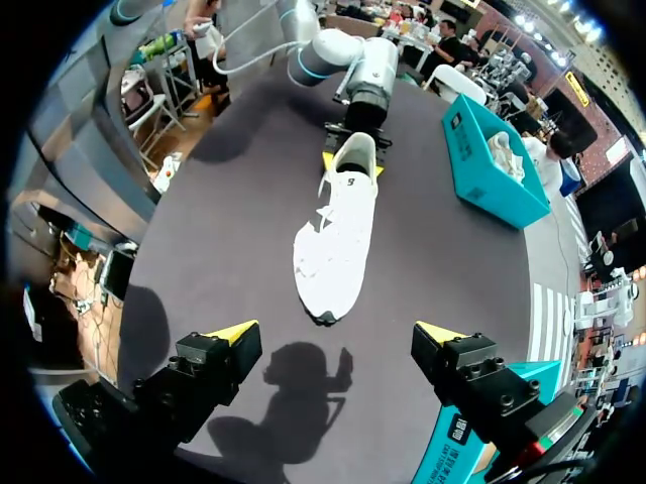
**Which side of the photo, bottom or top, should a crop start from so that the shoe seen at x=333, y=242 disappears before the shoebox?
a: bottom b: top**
a

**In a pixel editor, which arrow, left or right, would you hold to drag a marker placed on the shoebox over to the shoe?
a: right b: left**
b

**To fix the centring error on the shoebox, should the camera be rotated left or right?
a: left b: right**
b

